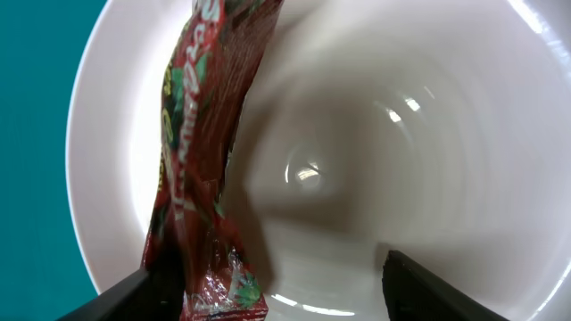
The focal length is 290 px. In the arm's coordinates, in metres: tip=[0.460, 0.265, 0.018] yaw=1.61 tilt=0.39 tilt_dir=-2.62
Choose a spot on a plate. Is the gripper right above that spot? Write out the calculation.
Plate: at (401, 154)
Where the gripper would land: (289, 250)
Error right in the picture ≈ 0.037 m
Error up in the picture ≈ 0.037 m
Picture right, in the arm's axes = (cos(yaw), sin(yaw)) = (cos(1.61), sin(1.61)) = (-0.039, 0.999)
Picture up, in the arm's axes = (-sin(yaw), cos(yaw)) = (-0.999, -0.039)
Move = error right × picture right + error up × picture up = 0.037 × (-0.039, 0.999) + 0.037 × (-0.999, -0.039) = (-0.038, 0.036) m
New position = tip + move = (0.460, 0.265) + (-0.038, 0.036) = (0.422, 0.301) m
Length of the move = √((-0.038)² + 0.036²) = 0.052 m
Lined up (within 0.02 m)? 0.052 ≥ 0.02, so no
